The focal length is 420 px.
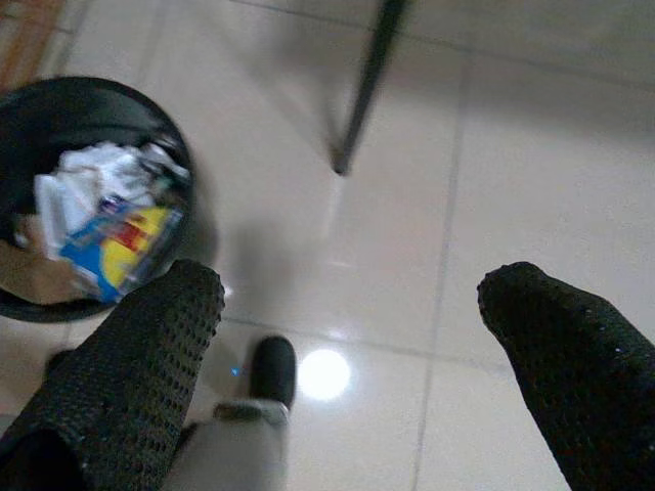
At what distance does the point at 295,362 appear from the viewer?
2.084 feet

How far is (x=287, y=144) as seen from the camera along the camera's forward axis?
688mm

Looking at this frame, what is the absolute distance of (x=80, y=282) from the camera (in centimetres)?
46.5

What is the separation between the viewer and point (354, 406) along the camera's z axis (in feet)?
2.06

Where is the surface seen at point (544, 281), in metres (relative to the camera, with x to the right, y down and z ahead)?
(0.047, 0.009, 0.088)

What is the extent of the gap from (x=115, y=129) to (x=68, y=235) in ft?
0.48

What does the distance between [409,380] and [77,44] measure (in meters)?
0.78

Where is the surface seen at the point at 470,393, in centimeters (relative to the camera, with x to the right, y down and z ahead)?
(22.3, 23.3, 63.3)

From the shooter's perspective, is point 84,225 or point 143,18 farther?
point 143,18

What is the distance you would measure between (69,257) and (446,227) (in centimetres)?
53.6

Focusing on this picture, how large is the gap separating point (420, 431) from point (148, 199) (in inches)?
19.93

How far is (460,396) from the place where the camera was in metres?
0.63

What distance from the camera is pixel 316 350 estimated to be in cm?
64.1

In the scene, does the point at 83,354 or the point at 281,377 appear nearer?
the point at 83,354

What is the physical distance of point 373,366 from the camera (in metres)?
0.64

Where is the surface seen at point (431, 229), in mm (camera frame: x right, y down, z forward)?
(174, -20, 678)

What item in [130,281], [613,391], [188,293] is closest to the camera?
[613,391]

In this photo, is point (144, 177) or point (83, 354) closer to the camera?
point (83, 354)

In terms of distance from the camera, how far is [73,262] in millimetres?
465

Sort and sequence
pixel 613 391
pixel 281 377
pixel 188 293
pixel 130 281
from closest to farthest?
pixel 613 391 → pixel 188 293 → pixel 130 281 → pixel 281 377

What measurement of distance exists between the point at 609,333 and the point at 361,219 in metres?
0.61

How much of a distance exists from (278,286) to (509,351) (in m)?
0.57

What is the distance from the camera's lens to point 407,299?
657 mm
